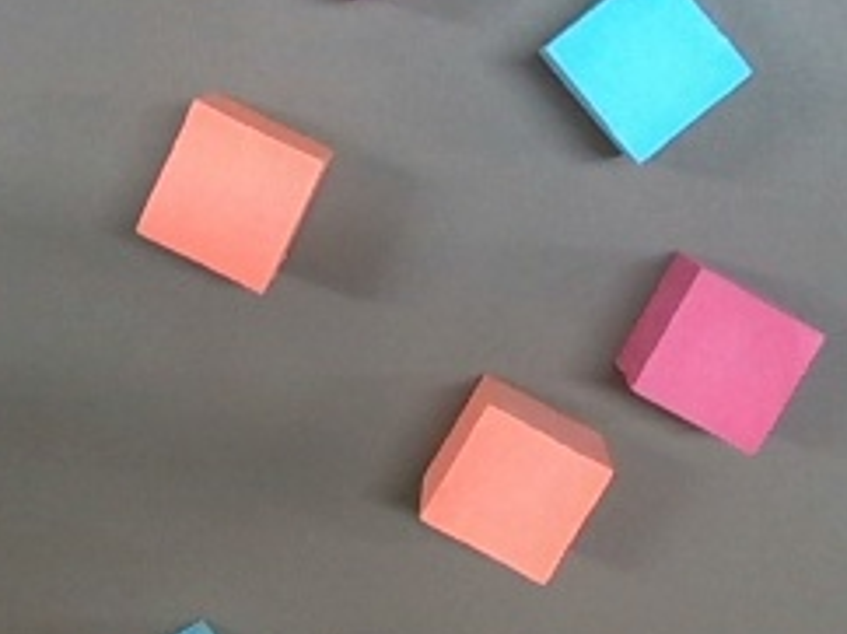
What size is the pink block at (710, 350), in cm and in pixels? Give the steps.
Real span: about 6.8 cm
Edges: (645, 314), (788, 395)
Span in the image = sqrt((788 - 645)^2 + (395 - 314)^2) = 164 px
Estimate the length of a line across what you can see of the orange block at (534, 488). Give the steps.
Real span: about 6.8 cm
Edges: (444, 439), (585, 517)
Span in the image = sqrt((585 - 444)^2 + (517 - 439)^2) = 161 px
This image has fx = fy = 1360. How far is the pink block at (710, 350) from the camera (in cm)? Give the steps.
Depth = focal length * real span / span in the image = 1360 * 6.8 / 164 = 56.4 cm
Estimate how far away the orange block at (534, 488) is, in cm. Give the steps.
Depth = focal length * real span / span in the image = 1360 * 6.8 / 161 = 57.4 cm
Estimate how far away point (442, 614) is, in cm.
64.6
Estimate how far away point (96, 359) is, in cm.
63.3
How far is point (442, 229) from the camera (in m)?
0.617
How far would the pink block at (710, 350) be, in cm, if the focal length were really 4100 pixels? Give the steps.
Depth = focal length * real span / span in the image = 4100 * 6.8 / 164 = 170.0 cm
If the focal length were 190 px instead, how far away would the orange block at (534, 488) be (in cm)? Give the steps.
Depth = focal length * real span / span in the image = 190 * 6.8 / 161 = 8.0 cm
